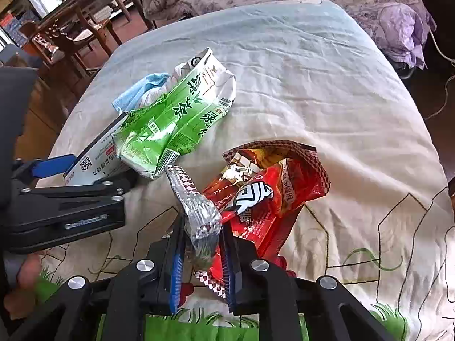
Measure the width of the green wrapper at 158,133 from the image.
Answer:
0.048m.
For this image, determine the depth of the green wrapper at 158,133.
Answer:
0.172m.
